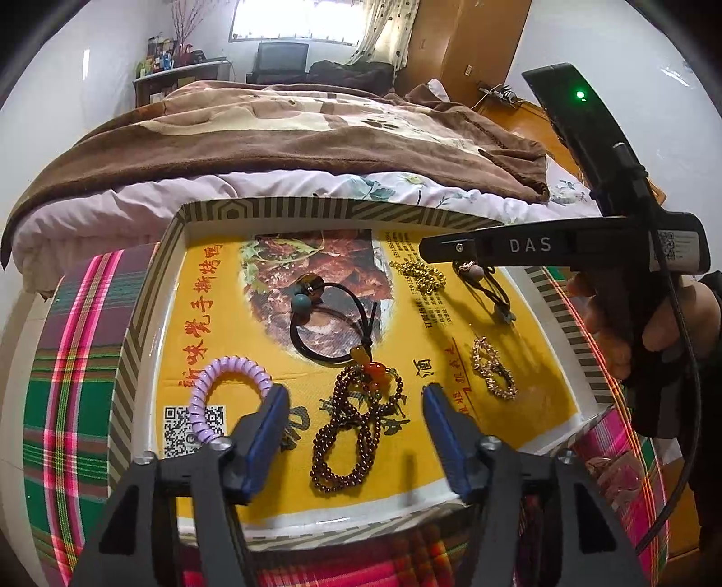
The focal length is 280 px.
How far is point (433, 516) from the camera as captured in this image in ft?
0.30

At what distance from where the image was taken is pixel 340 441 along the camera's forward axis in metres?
0.13

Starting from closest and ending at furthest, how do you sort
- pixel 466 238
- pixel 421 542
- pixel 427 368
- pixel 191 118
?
pixel 421 542
pixel 466 238
pixel 427 368
pixel 191 118

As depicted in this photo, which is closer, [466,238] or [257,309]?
[466,238]

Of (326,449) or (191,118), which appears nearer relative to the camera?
(326,449)

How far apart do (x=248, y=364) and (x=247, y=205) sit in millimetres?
137

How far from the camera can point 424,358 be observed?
17.6 cm

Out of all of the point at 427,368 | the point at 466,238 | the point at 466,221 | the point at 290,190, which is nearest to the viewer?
the point at 466,238

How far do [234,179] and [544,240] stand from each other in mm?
434

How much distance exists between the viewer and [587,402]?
16.9cm

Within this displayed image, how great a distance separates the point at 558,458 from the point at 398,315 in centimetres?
14.3

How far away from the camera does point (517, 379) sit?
182 millimetres

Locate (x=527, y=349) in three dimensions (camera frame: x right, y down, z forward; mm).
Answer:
(144, 28, 203)

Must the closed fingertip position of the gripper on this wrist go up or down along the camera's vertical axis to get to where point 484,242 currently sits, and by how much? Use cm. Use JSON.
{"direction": "up", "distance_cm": 7.0}

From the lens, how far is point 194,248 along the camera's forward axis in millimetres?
200

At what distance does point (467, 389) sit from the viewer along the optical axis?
168 millimetres

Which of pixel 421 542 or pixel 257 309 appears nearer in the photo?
pixel 421 542

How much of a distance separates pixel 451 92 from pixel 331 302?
205.5 cm

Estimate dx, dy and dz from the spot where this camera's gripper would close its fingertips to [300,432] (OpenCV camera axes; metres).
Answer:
(-0.029, 0.025, 0.002)

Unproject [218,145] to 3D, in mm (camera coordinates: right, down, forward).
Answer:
(-284, -347, 433)

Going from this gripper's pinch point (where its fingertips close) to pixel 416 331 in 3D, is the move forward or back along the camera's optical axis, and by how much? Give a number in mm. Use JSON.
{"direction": "forward", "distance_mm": 58}

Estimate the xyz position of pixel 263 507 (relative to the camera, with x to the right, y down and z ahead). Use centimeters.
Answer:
(-4.5, 9.2, 10.5)

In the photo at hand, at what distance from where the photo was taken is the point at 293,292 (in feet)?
0.61

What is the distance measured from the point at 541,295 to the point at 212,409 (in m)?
0.28

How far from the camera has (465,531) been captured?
11.3cm

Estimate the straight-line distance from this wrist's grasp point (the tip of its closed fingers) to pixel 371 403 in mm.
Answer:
23

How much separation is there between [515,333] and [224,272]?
9.46 inches
